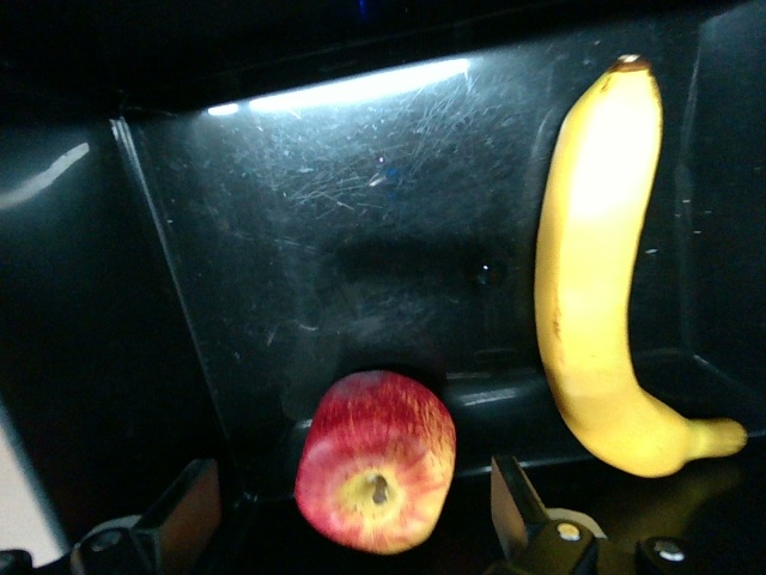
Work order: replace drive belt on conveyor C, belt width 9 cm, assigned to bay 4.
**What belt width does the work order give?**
9 cm

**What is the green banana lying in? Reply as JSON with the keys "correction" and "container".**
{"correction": "The banana is yellow, not green", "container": "a dark bin"}

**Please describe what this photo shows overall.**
A view down into a dark, scuffed bin shows an apple and a banana lying apart from each other. The two jaws of a gripper reach in from the bottom edge, with the fruit between and beyond them.

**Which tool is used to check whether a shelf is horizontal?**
A spirit level

**which direction should the robot hand go, and how much, to face the red-yellow apple located at (377, 477) straight on
Tell me briefly.**
I'd say 0.7 cm to the right and 1.2 cm down.

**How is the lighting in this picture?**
It is uneven, with a bright streak of glare on the bin and deep shadows around the edges.

